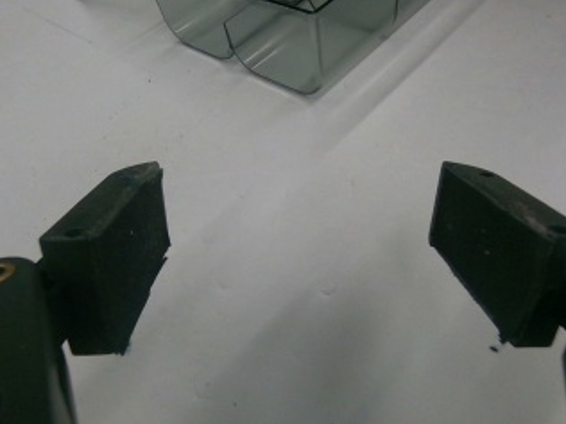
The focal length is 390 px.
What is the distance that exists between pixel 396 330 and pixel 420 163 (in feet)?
0.228

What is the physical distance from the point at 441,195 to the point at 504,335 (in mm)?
36

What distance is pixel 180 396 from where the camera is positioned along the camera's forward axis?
11.7cm

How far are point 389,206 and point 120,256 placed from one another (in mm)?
100

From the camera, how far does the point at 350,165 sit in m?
0.161

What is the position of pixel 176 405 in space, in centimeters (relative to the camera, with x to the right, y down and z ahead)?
(-3.2, 5.8, 11.6)

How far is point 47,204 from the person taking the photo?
0.569 feet

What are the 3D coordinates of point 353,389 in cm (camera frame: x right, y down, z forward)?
(2.0, 5.1, 11.2)

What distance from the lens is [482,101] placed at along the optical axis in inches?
6.74

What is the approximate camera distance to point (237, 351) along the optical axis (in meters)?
0.123

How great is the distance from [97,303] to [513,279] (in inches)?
3.23

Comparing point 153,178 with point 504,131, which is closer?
point 153,178

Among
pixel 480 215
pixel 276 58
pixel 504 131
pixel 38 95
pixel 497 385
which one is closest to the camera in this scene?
pixel 480 215

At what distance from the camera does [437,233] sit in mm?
104

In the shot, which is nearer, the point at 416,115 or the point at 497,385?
the point at 497,385

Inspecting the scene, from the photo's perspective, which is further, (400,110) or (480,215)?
(400,110)

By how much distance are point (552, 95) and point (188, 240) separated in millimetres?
165

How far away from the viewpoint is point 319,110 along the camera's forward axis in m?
0.184

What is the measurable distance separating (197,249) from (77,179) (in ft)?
0.254

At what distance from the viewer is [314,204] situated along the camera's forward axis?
152 mm

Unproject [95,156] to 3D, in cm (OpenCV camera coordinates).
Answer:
(-9.1, -2.7, 18.8)

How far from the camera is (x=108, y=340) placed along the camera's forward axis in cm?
7.7

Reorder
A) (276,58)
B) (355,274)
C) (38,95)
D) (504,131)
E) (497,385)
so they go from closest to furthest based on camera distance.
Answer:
1. (497,385)
2. (355,274)
3. (504,131)
4. (276,58)
5. (38,95)
